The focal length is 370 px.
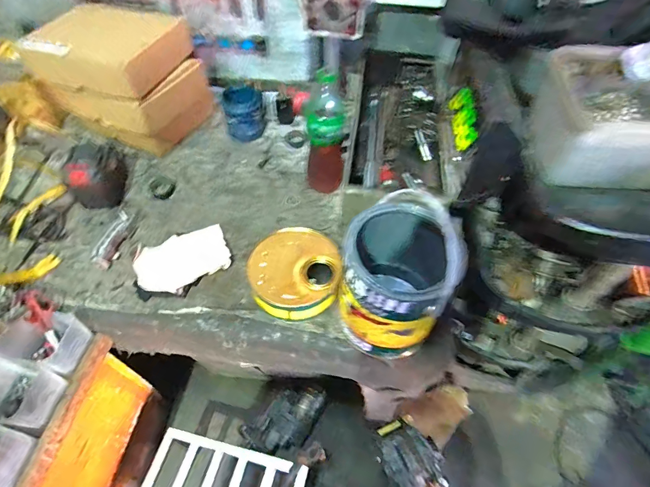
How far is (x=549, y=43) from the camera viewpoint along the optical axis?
541 mm

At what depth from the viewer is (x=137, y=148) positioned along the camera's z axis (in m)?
0.939

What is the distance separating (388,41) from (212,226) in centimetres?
60.0

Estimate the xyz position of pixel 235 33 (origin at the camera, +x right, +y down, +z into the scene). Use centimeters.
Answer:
(-22.0, -52.0, 93.0)

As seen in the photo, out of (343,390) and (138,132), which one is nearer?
(138,132)

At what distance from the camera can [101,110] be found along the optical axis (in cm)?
83.8

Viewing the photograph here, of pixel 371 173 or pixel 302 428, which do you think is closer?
pixel 371 173

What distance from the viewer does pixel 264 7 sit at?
88.4 centimetres

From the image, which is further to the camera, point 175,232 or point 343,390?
point 343,390

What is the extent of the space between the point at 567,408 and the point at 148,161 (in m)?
1.382

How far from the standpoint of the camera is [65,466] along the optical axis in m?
0.679

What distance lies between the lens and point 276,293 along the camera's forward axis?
0.646 metres

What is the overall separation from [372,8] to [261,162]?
0.431m

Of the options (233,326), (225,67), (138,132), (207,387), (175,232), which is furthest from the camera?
(207,387)

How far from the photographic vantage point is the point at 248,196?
0.842 metres

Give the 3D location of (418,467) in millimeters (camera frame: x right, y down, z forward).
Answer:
(232, 553, 916)

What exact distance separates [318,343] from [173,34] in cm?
71.8

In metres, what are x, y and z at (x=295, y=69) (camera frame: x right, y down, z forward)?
(-0.075, -0.455, 0.980)

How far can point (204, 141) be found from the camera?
94.2cm

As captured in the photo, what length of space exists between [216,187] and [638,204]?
759 mm

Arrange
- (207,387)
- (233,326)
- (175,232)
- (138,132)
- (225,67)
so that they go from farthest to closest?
(207,387), (225,67), (138,132), (175,232), (233,326)

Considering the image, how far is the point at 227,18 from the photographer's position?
35.59 inches

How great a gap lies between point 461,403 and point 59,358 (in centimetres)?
94.8
